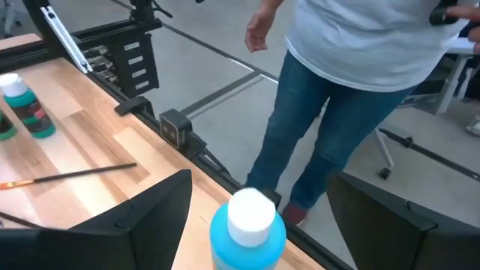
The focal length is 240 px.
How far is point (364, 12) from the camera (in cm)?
45.6
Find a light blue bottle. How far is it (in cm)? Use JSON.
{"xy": [247, 232], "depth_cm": 13.1}
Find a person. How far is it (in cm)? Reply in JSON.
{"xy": [352, 82], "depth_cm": 59.3}
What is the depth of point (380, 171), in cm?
143.3
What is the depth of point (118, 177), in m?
0.344
